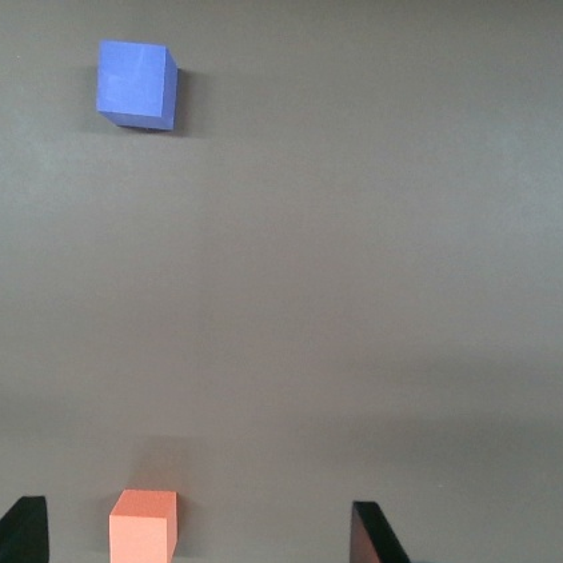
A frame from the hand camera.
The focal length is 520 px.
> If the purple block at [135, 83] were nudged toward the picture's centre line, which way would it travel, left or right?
Right
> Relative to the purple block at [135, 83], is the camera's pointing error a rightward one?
Yes
